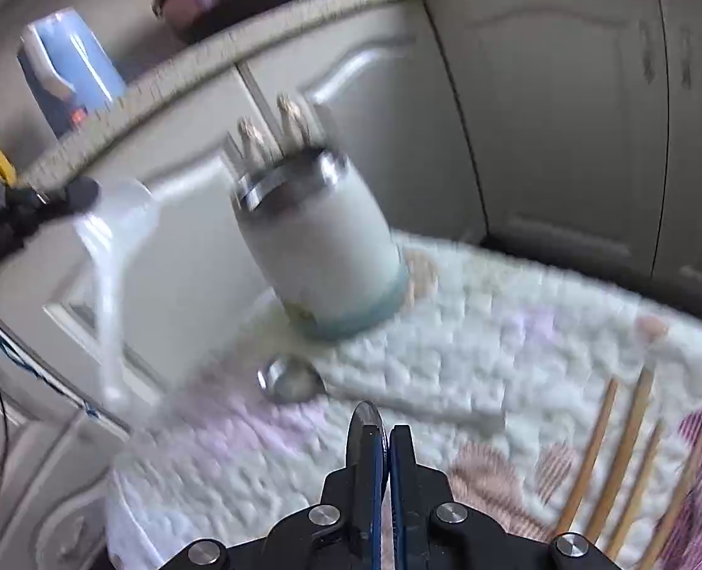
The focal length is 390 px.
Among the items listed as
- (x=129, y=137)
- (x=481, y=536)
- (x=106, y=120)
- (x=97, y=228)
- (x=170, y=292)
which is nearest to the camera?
(x=481, y=536)

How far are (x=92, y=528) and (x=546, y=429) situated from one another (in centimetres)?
65.4

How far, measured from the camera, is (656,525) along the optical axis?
116 mm

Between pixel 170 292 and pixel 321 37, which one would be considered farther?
pixel 321 37

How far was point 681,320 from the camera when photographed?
182 millimetres

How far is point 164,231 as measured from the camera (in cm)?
45.2

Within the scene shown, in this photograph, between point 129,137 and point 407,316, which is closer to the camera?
point 407,316

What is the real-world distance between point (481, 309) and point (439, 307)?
0.106ft

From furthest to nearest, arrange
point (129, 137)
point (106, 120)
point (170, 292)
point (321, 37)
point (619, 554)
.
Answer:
point (321, 37) > point (170, 292) > point (129, 137) > point (106, 120) > point (619, 554)

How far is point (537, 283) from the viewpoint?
25.5 cm

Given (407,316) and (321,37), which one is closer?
(407,316)

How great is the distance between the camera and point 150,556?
0.679ft

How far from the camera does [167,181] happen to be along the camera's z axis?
44.0cm

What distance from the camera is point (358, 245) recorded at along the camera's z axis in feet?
0.848

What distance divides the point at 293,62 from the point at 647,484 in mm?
619

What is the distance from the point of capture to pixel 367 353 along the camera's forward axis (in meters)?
0.275

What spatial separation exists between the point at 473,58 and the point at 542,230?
1.475 feet

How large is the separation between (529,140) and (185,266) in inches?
27.72

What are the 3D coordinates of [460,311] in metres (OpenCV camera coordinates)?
(0.078, 0.018, 0.267)

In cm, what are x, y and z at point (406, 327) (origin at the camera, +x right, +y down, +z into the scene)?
(4.0, 3.1, 27.9)

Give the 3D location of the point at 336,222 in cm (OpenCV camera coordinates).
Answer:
(-0.9, -4.0, 24.4)

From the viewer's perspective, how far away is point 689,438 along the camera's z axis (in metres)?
0.136

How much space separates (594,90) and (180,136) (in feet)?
2.215
